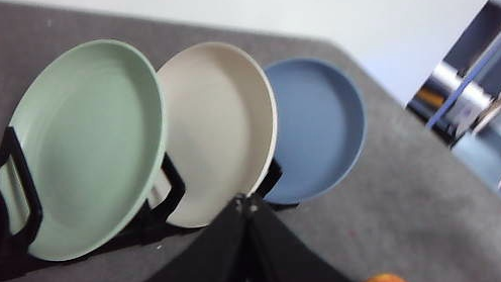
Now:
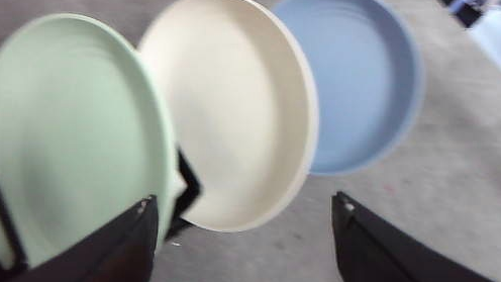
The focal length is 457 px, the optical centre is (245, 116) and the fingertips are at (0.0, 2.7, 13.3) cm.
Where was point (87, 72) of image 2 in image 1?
[107, 87]
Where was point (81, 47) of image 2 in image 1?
[106, 67]
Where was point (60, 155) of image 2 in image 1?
[76, 149]
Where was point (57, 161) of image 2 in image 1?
[73, 153]
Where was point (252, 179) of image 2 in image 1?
[226, 183]
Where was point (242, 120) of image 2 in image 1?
[221, 140]
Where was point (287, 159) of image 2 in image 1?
[253, 169]
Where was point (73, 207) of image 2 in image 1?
[82, 186]
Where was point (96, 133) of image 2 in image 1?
[107, 130]
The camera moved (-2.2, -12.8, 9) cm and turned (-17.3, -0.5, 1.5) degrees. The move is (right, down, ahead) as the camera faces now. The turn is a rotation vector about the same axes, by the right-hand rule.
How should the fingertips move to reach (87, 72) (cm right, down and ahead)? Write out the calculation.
In image 1: (107, 87)
Lens distortion: small
With the camera's turn undone = (107, 87) rotated by (17.3, 0.5, -1.5) degrees = (100, -55)
Disparity in y = -55 − 72 = -127 px
Pixels from centre = -55 − 116 = -171 px
Depth = (focal length × move down − pixels from centre × move ahead) ÷ disparity = (457 × (-12.8) − (-171) × 9) ÷ (-127) = (-5849.6 − (-1539)) ÷ (-127) = -4310.6 ÷ (-127) = 33.9 cm
Right of the camera = (x − centre x) × depth ÷ focal length = (87 − 245) × 33.9 ÷ 457 = -11.7 cm
Down from the camera = (y − centre y) × depth ÷ focal length = (72 − 116) × 33.9 ÷ 457 = -3.3 cm
From the fingertips = (right, down, depth) − fingertips = (-11.7, -3.3, 33.9) − (0.0, 2.7, 13.3) = (-11.7, -6.0, 20.6) cm
Would the fingertips close on that exact spot? no
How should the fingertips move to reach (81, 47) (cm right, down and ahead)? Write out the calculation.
In image 1: (106, 67)
Lens distortion: small
With the camera's turn undone = (106, 67) rotated by (17.3, 0.5, -1.5) degrees = (96, -77)
Disparity in y = -77 − 47 = -124 px
Pixels from centre = -77 − 116 = -193 px
Depth = (focal length × move down − pixels from centre × move ahead) ÷ disparity = (457 × (-12.8) − (-193) × 9) ÷ (-124) = (-5849.6 − (-1737)) ÷ (-124) = -4112.6 ÷ (-124) = 33.2 cm
Right of the camera = (x − centre x) × depth ÷ focal length = (81 − 245) × 33.2 ÷ 457 = -11.9 cm
Down from the camera = (y − centre y) × depth ÷ focal length = (47 − 116) × 33.2 ÷ 457 = -5.0 cm
From the fingertips = (right, down, depth) − fingertips = (-11.9, -5.0, 33.2) − (0.0, 2.7, 13.3) = (-11.9, -7.7, 19.9) cm
Would the fingertips close on that exact spot? no
